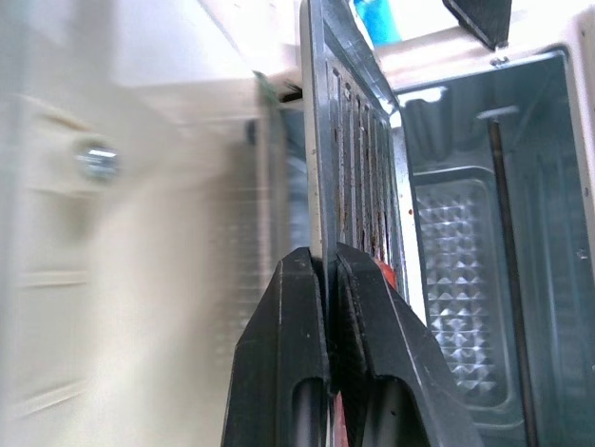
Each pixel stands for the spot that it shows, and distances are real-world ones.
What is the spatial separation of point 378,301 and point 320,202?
25 millimetres

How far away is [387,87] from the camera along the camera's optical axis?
0.681ft

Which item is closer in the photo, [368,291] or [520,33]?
[368,291]

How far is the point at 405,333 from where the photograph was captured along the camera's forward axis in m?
0.064

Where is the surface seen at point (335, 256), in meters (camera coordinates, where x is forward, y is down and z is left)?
(0.083, 0.007, -0.008)

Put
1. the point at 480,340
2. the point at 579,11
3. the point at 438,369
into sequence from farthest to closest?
the point at 480,340 > the point at 579,11 > the point at 438,369

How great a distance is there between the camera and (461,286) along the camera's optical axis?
41.9 cm

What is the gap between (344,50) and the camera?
0.445 ft

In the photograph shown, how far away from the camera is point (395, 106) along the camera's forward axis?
8.70 inches

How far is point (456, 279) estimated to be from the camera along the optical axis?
1.385 ft

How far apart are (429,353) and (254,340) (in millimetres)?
30

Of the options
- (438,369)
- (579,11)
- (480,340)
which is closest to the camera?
(438,369)

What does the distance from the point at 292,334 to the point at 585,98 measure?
19.9 cm

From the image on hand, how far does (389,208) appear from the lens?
185mm

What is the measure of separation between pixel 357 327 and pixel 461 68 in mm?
192

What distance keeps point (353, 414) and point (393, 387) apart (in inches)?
0.44

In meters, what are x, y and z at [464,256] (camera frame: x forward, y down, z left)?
(0.422, 0.037, -0.188)

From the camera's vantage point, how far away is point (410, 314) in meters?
0.068

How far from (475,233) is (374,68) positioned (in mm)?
314

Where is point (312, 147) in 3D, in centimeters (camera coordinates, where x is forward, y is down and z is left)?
(8.6, -1.7, -0.3)

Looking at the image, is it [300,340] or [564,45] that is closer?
[300,340]

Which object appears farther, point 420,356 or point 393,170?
point 393,170

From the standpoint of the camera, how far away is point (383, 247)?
16.7 cm
